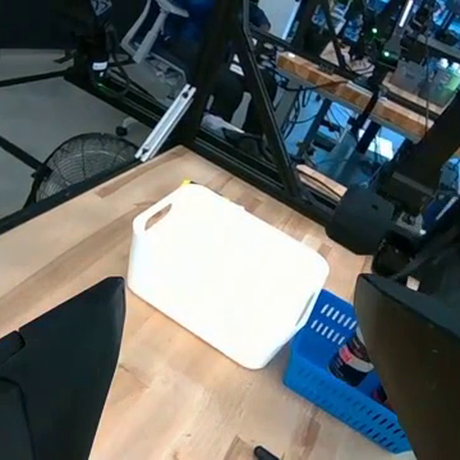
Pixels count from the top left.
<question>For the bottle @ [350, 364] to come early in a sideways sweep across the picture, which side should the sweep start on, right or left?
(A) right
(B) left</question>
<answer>(A)</answer>
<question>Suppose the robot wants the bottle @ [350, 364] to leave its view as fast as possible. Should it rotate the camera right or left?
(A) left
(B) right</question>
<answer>(A)</answer>
